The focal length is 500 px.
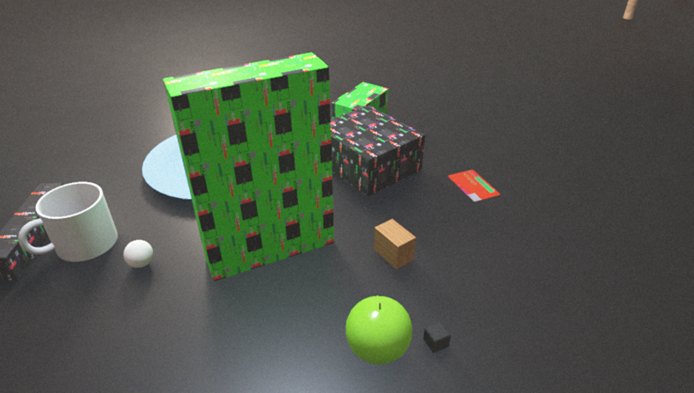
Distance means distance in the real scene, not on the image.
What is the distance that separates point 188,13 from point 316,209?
51.93 inches

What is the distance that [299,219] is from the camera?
28.29 inches

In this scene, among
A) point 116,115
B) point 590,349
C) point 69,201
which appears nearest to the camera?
point 590,349

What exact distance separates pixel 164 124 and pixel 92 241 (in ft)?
1.379

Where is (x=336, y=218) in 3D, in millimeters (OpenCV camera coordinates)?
(-17, 36, 825)

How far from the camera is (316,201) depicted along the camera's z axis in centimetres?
71.4

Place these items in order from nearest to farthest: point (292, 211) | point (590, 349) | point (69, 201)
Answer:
point (590, 349) < point (292, 211) < point (69, 201)

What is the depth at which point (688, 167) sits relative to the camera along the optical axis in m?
0.940

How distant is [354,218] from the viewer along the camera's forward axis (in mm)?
825

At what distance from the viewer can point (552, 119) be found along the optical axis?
1099 millimetres

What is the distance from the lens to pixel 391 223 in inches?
29.27

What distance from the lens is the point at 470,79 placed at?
1277 millimetres

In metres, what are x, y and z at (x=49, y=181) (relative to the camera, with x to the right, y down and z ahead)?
(-0.545, -0.028, 0.918)

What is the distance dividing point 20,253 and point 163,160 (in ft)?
0.989

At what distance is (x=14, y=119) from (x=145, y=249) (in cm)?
65.1

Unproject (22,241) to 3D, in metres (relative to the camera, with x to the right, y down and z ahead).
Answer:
(-0.456, 0.063, 0.704)

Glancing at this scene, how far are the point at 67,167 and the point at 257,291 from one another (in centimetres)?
51.8

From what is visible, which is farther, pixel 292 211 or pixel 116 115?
pixel 116 115

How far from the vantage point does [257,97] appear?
0.588m

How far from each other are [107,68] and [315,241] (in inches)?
36.95

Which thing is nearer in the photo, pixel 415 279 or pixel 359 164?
pixel 415 279

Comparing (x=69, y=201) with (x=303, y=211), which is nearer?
(x=303, y=211)

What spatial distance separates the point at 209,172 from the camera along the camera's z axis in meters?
0.613
